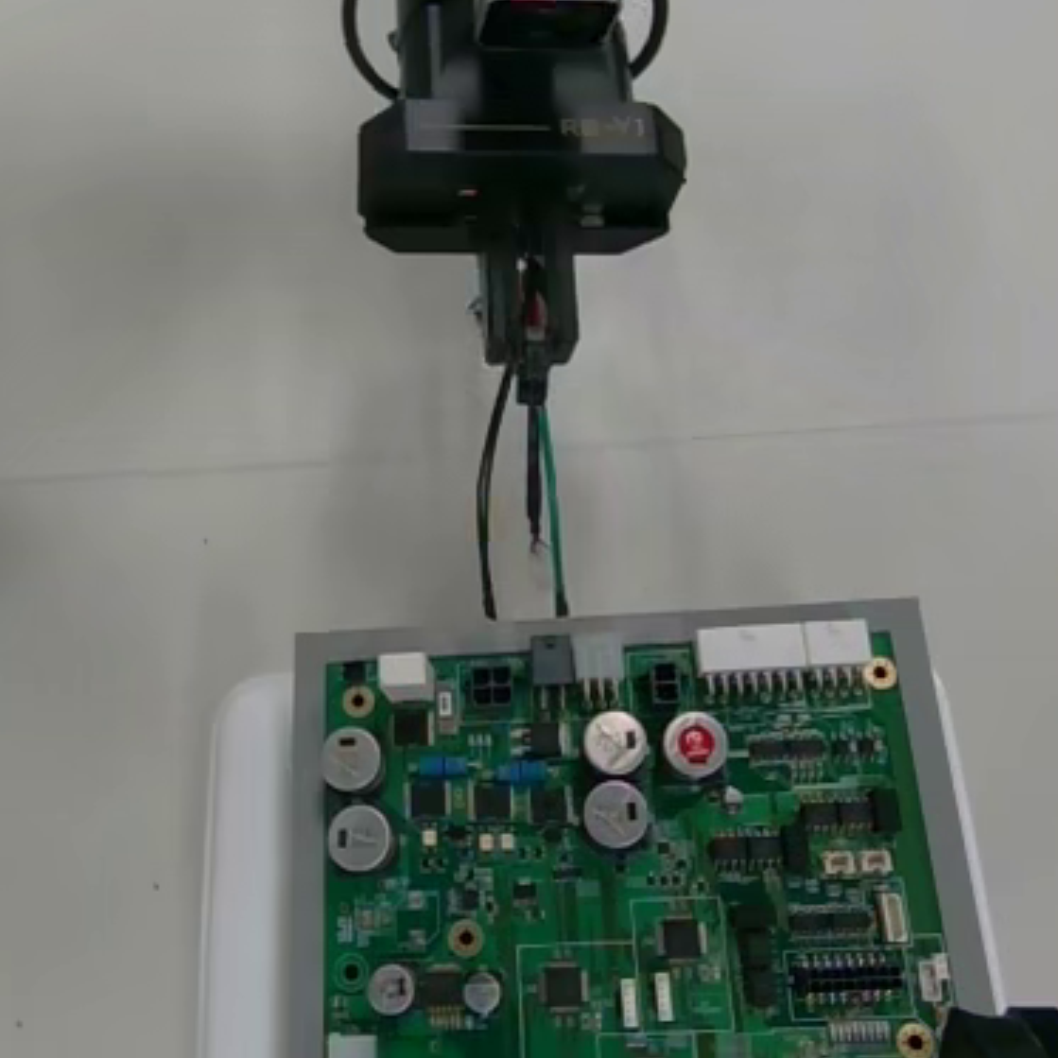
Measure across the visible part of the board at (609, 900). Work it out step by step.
True span ≈ 16.9 cm
Edge pixels: (325, 909), (934, 890)
Apparent span = sqrt((934 - 325)^2 + (909 - 890)^2) = 609 px
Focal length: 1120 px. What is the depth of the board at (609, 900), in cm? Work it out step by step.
Distance from the camera = focal length * true span / apparent span = 1120 * 16.9 / 609 = 31.1 cm
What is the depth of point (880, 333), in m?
0.536
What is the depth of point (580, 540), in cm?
51.1
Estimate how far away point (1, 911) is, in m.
0.473
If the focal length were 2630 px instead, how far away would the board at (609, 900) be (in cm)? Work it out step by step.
Distance from the camera = focal length * true span / apparent span = 2630 * 16.9 / 609 = 73.0 cm
